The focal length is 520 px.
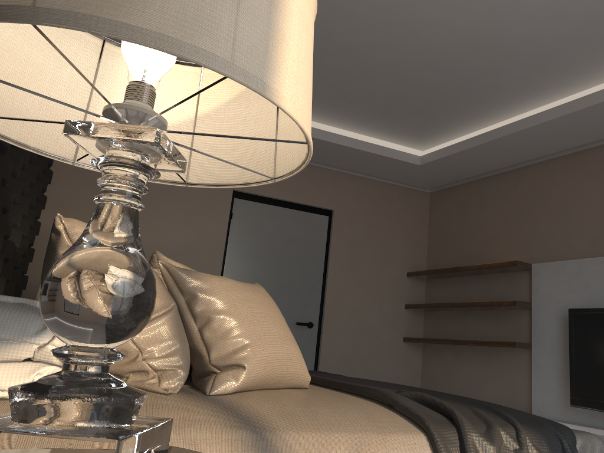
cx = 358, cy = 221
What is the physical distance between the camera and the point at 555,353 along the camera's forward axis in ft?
13.1

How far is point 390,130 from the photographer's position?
459cm

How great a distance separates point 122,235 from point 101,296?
0.08 meters

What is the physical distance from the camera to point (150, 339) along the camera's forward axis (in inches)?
56.1

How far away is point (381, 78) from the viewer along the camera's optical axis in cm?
375

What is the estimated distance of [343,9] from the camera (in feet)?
9.93

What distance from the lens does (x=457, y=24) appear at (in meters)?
3.07

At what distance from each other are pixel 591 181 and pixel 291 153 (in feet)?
12.6

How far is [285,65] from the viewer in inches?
23.3

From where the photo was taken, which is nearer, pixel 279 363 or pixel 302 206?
pixel 279 363

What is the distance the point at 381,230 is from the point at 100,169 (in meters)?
4.69

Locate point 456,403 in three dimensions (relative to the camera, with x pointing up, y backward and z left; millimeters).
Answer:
(-605, -1722, -322)

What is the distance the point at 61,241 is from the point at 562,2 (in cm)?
269

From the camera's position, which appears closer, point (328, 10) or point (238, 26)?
point (238, 26)

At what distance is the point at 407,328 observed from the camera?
17.1ft

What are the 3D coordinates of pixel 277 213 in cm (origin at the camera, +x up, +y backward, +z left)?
(7, -490, 77)

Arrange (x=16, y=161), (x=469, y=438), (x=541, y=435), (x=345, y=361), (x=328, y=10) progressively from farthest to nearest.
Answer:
1. (x=345, y=361)
2. (x=328, y=10)
3. (x=16, y=161)
4. (x=541, y=435)
5. (x=469, y=438)

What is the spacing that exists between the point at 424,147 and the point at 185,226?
2.28 meters

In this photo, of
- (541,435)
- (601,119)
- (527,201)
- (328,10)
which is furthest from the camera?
(527,201)

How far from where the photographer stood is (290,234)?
4.92 meters

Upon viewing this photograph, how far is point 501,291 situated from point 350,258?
145 cm

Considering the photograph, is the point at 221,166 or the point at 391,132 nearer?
the point at 221,166

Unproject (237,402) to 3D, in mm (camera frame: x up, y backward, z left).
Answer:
(-478, -1370, 322)
